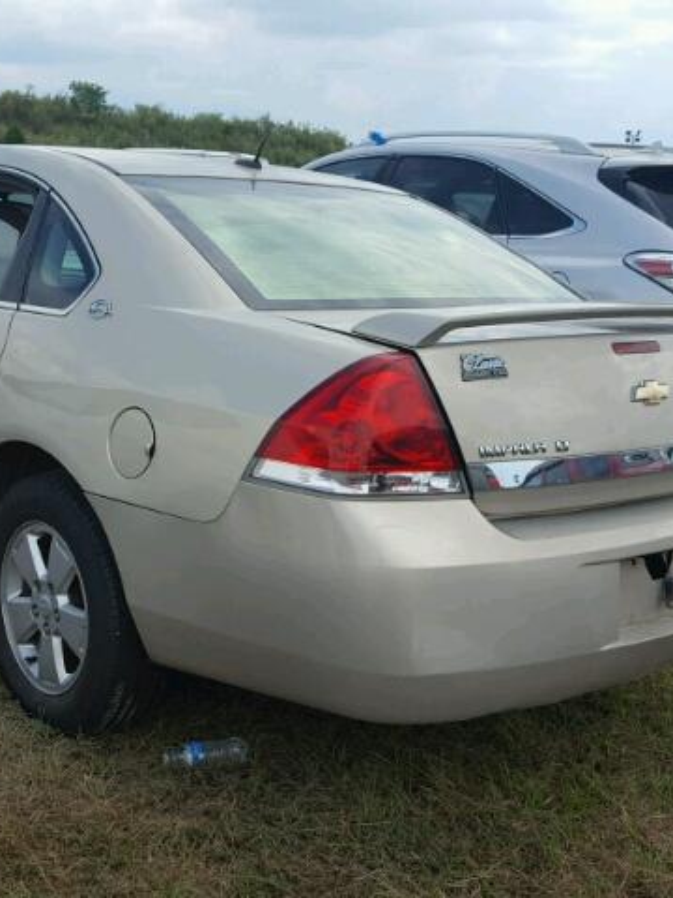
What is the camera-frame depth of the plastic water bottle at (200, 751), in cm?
294.3
